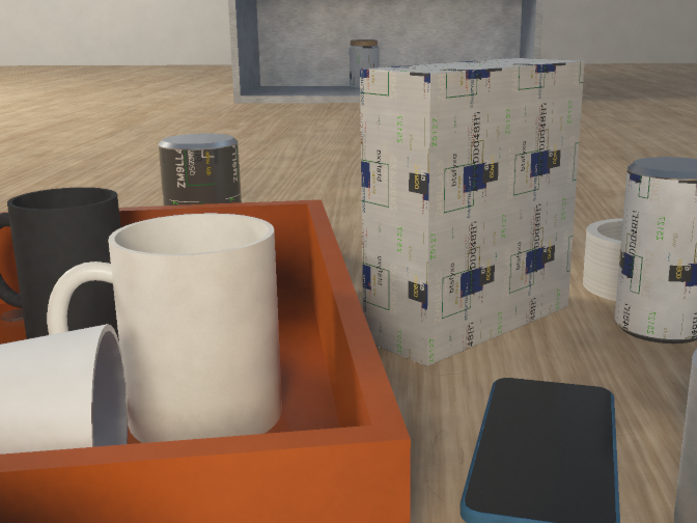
Estimate depth: the spot at (x=165, y=247).
a. 95 centimetres
b. 48 centimetres
Answer: b
Please tell me the depth of the can at (x=670, y=248) as seen from the camera.
a. 88 centimetres
b. 33 centimetres
c. 54 centimetres
Answer: c
Distance of the box at (x=466, y=199) from the lens?
a. 53 centimetres
b. 109 centimetres
Answer: a
How far apart are the box at (x=466, y=199) and the mug at (x=191, y=324) in real space, point to point?
a. 21 centimetres
b. 4 centimetres
c. 7 centimetres
d. 12 centimetres
Answer: a
